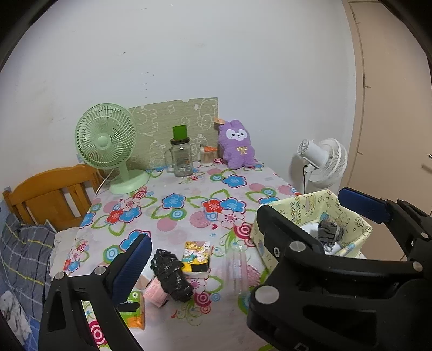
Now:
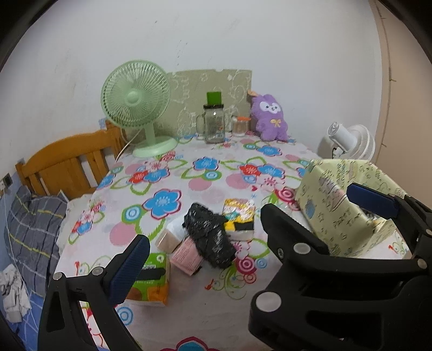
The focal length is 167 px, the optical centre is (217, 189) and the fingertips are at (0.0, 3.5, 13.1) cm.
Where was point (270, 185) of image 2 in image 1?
[230, 222]
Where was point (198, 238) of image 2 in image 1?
[161, 279]
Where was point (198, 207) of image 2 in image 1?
[161, 253]
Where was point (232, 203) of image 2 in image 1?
[191, 246]
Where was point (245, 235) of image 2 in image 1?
[201, 274]
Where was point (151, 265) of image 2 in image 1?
[128, 300]
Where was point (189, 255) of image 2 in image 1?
[157, 291]
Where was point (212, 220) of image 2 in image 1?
[172, 265]
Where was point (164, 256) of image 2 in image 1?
[138, 293]
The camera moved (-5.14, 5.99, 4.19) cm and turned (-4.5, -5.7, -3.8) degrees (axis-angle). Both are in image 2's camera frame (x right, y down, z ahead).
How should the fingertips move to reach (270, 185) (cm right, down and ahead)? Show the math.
Same point in image 1: (230, 222)
Lens distortion: too large to triangulate
Depth ≈ 35.8 cm
Right of the camera ≈ 11.8 cm
Down from the camera ≈ -0.8 cm
From the fingertips = (right, down, depth) - fingertips = (11.8, -0.8, 35.8) - (0.0, 3.5, 13.1) = (11.8, -4.3, 22.7) cm
Is that point where the fingertips would close? no
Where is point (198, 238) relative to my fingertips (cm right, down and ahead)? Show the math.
Same point in image 1: (161, 279)
Lens distortion: too large to triangulate
Depth ≈ 21.1 cm
Right of the camera ≈ -2.5 cm
Down from the camera ≈ 6.4 cm
From the fingertips = (right, down, depth) - fingertips = (-2.5, 6.4, 21.1) - (0.0, 3.5, 13.1) = (-2.5, 2.9, 8.0) cm
Is that point where the fingertips would close? no
